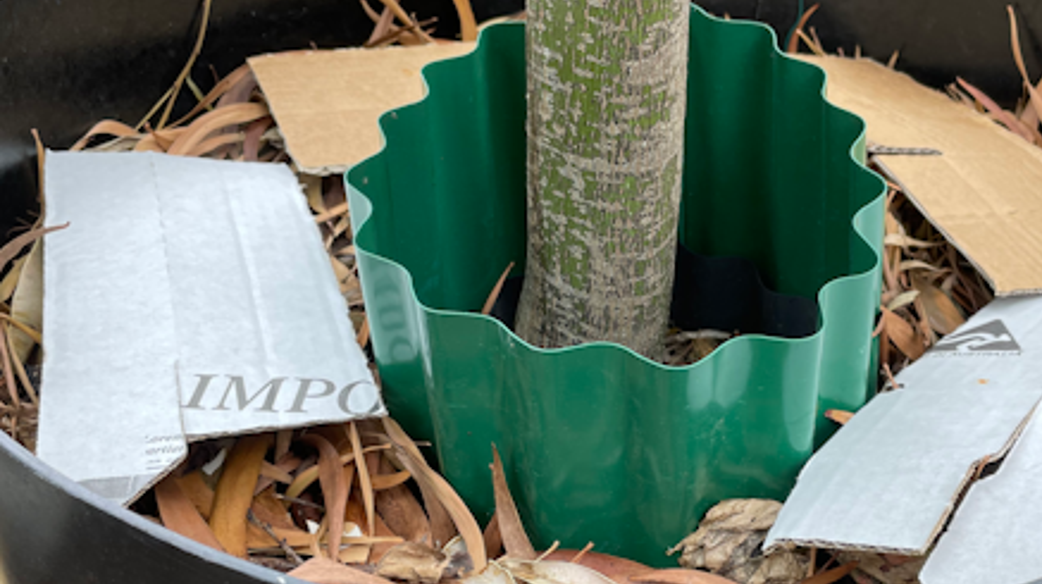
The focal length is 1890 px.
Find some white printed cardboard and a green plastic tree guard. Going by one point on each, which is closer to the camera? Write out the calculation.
White printed cardboard: at (184, 315), depth: about 99.7 cm
Green plastic tree guard: at (611, 396), depth: about 89.2 cm
Comparison: 89.2 < 99.7
Answer: green plastic tree guard
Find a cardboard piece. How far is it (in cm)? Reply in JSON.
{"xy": [993, 189], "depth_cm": 111.4}
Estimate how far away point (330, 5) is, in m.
1.227
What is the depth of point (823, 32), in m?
1.242
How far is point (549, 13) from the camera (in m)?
0.898
